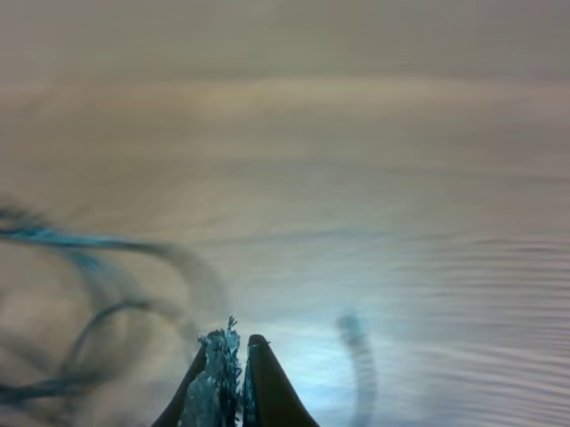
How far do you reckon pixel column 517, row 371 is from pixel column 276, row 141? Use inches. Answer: 14.1 inches
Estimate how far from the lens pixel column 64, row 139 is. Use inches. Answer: 21.5 inches
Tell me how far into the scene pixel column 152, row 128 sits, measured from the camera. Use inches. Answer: 21.3 inches
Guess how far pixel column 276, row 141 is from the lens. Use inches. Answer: 20.3 inches
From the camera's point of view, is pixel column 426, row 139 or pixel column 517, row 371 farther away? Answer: Pixel column 426, row 139
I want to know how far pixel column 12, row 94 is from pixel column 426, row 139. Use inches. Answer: 25.7 inches
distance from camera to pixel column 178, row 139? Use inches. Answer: 20.8 inches
